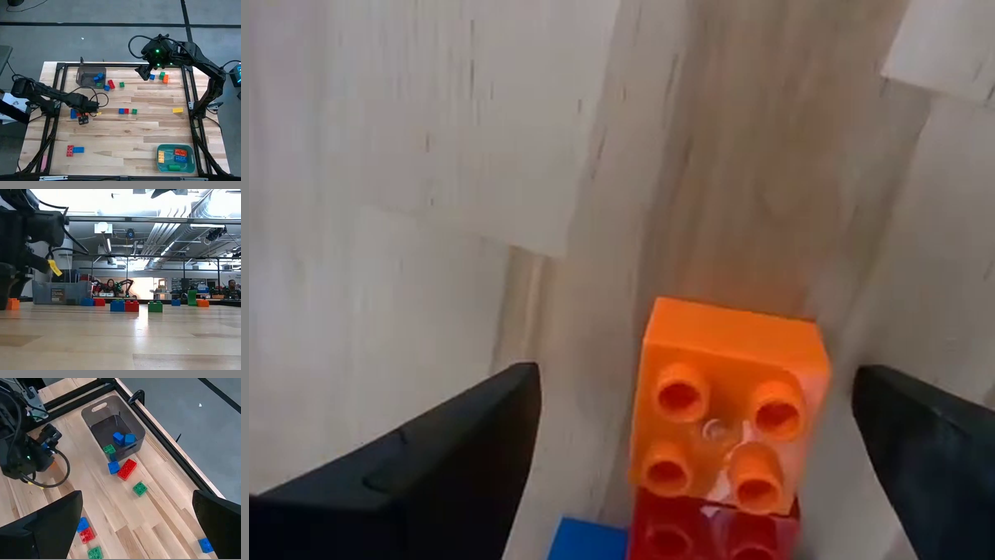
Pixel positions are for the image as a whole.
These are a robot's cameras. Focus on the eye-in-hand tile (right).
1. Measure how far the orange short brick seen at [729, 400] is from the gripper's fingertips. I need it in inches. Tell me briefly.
Around 0.8 in, I'd say.
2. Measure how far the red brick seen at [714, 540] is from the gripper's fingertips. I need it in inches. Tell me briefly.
Around 1.1 in, I'd say.
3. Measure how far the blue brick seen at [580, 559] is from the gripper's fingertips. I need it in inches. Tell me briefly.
Around 2.0 in, I'd say.
